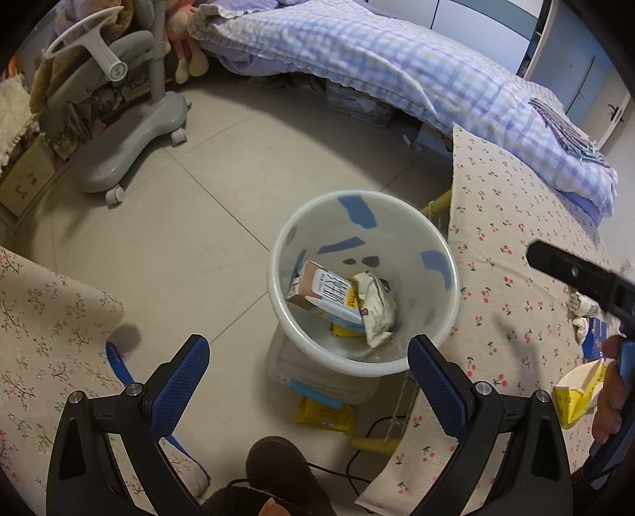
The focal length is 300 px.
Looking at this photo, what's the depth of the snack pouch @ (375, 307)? Approximately 11.3 inches
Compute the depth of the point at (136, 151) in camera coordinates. Approximately 23.8 inches
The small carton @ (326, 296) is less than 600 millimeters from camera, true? Yes
